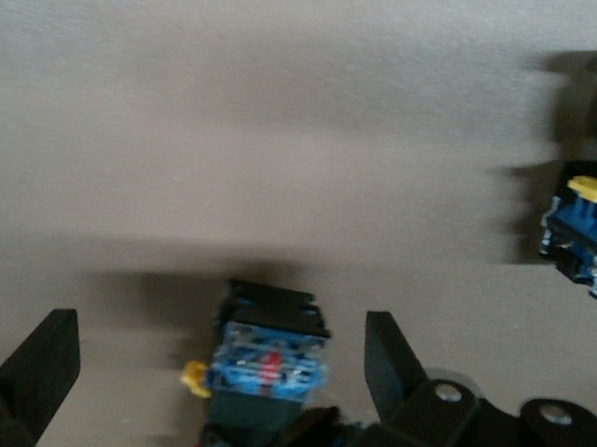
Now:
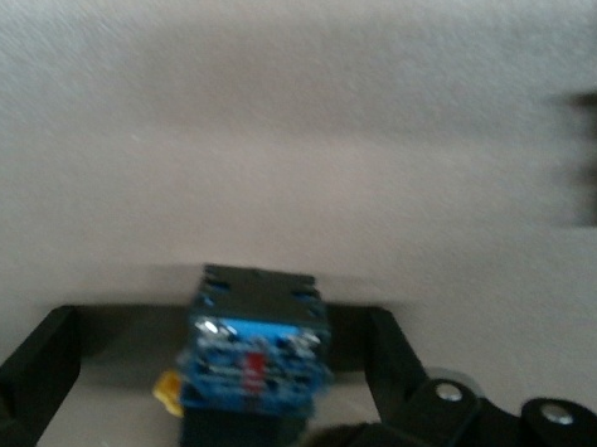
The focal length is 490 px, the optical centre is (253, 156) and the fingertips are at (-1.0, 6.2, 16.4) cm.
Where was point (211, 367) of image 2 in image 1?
[238, 361]
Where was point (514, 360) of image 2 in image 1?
[451, 361]
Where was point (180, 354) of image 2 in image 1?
[215, 350]
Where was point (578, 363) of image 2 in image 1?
[497, 364]
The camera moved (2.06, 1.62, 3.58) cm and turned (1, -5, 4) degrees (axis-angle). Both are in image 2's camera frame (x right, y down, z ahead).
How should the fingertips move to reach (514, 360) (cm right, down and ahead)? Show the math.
Match in image 1: (451, 361)
Lens distortion: small
Corrected for the turn = (451, 361) rotated by (-1, 5, -4) degrees = (520, 363)
Parallax in x = 520 - 514 = 6 px, too small to triangulate
Estimated depth ≈ 14.5 cm
Right of the camera = (x - centre x) × depth / focal length = (514 - 253) × 14.5 / 490 = 7.7 cm
Down from the camera = (y - centre y) × depth / focal length = (360 - 156) × 14.5 / 490 = 6.0 cm
From the fingertips = (right, down, depth) - fingertips = (7.7, 6.0, 14.5) - (-1.0, 6.2, 16.4) = (8.7, -0.2, -1.9) cm
Between the fingers? no
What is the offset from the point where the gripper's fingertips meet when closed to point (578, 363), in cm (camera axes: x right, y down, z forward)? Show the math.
Match in image 1: (497, 364)
Lens distortion: small
Corrected for the turn = (497, 364) rotated by (-1, 5, -4) degrees = (570, 365)
Parallax in x = 570 - 578 = -8 px, too small to triangulate
Estimated depth ≈ 14.5 cm
Right of the camera ≈ 9.8 cm
Down from the camera ≈ 6.2 cm
From the fingertips = (right, down, depth) - fingertips = (9.8, 6.2, 14.5) - (-1.0, 6.2, 16.4) = (10.8, 0.0, -1.9) cm
Between the fingers? no
